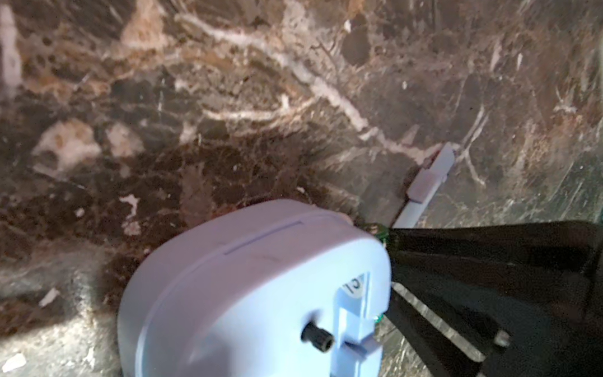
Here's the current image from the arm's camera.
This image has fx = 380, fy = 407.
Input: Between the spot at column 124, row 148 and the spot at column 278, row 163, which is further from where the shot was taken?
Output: spot at column 278, row 163
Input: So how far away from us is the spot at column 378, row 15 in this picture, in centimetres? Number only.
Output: 16.2
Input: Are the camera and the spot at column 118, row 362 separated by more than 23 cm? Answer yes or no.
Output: No
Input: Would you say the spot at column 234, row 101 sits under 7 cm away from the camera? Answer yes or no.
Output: No
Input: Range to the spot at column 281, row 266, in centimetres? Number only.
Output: 10.1
